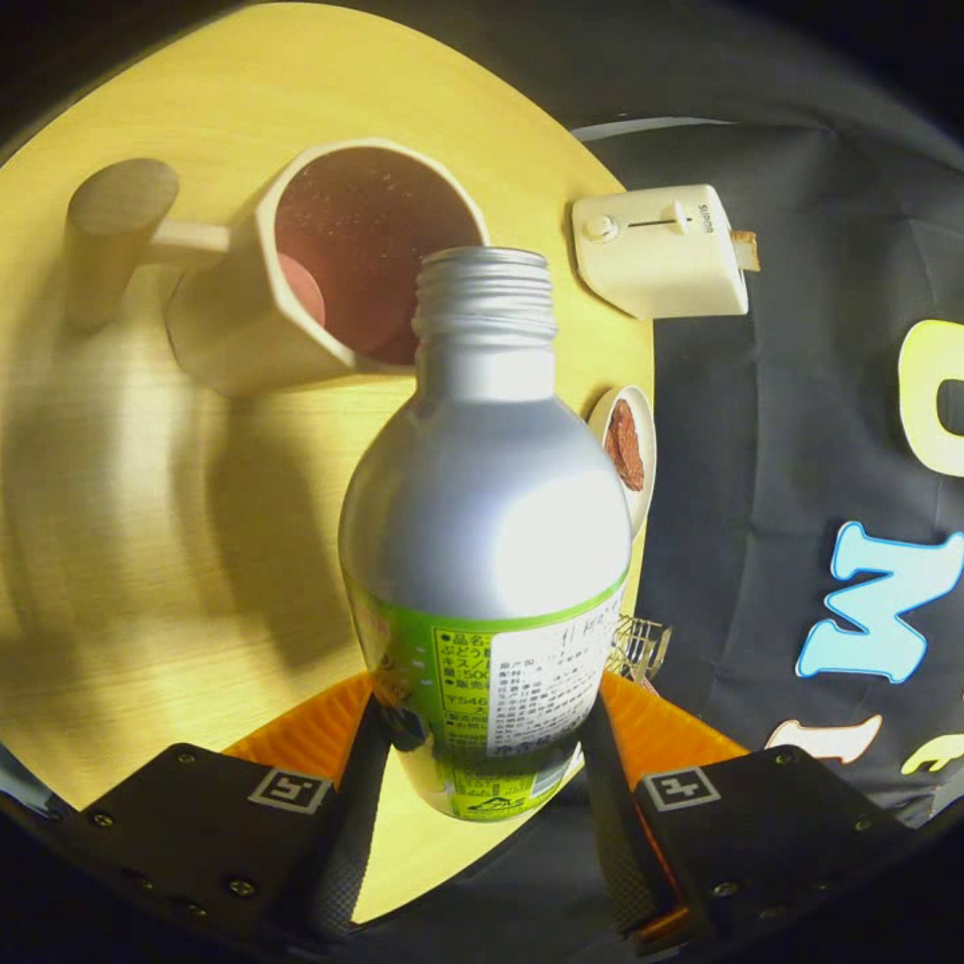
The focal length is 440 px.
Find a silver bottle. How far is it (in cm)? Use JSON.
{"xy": [484, 526], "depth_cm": 7.2}
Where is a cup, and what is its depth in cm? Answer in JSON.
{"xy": [252, 289], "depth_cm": 10.4}
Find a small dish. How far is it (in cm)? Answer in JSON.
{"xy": [627, 392], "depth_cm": 48.6}
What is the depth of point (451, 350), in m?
0.077
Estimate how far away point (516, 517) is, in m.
0.073
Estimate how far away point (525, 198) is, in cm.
34.5
